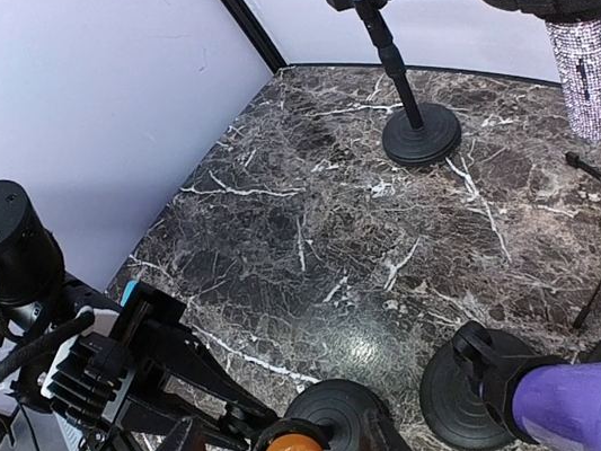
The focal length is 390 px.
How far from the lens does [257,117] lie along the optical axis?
73.0 cm

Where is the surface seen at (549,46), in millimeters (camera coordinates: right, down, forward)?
(341, -245, 415)

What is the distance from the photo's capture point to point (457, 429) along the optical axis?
278 mm

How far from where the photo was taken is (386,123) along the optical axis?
1.726 feet

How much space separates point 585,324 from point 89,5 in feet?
2.720

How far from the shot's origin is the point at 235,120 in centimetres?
76.5

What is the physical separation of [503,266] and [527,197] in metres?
0.089

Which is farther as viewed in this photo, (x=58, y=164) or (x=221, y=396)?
(x=58, y=164)

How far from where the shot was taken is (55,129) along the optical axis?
56.3 cm

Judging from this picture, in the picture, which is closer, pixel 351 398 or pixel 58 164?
pixel 351 398

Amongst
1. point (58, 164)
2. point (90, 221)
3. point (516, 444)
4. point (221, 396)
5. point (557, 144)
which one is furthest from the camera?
point (90, 221)

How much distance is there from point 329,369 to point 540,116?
405mm

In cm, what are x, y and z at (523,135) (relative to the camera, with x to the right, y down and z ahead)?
(27.9, -11.3, 42.0)

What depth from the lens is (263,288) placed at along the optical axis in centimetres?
48.4

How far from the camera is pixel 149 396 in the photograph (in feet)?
0.658

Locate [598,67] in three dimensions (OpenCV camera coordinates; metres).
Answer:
(0.156, -0.083, 0.149)

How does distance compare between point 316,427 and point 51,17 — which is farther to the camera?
point 51,17

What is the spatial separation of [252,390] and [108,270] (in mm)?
454

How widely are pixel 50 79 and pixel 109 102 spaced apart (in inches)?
4.81

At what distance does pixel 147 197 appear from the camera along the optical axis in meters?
0.725

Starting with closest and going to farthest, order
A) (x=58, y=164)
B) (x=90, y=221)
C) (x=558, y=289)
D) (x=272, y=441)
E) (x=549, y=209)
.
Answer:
(x=272, y=441)
(x=558, y=289)
(x=549, y=209)
(x=58, y=164)
(x=90, y=221)

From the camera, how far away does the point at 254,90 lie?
0.843 meters

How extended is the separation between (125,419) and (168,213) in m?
0.534
